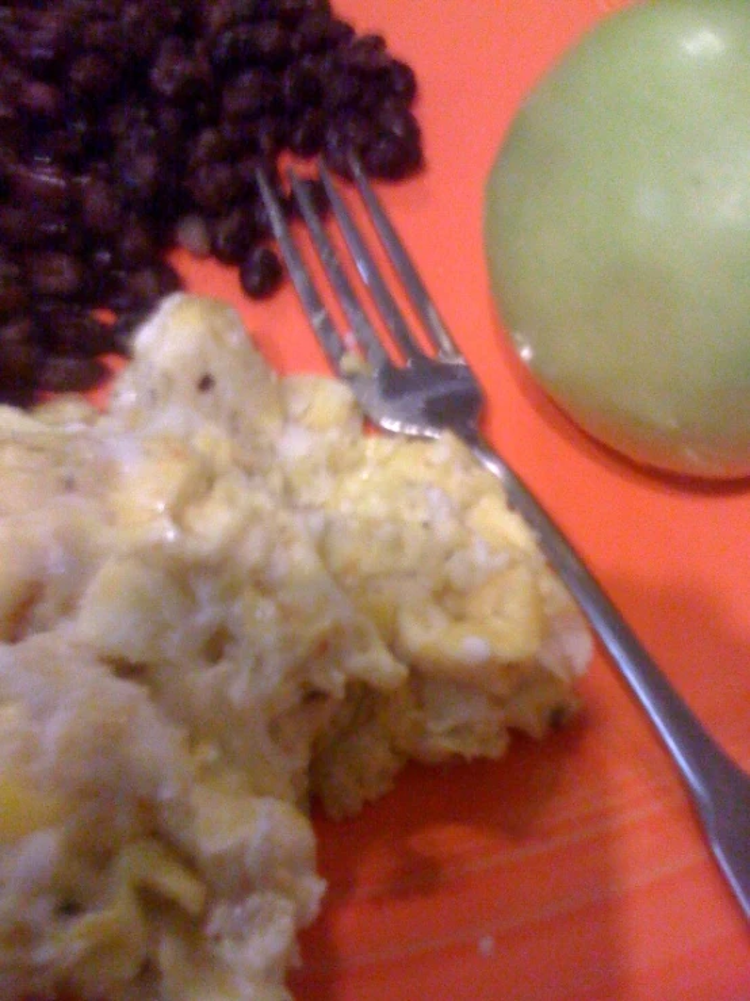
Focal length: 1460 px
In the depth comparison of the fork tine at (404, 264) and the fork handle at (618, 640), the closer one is the fork handle.
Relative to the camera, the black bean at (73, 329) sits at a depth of 10.7 inches.
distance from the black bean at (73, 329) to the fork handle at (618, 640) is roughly 4.5 inches
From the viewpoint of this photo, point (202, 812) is 7.6 inches away.
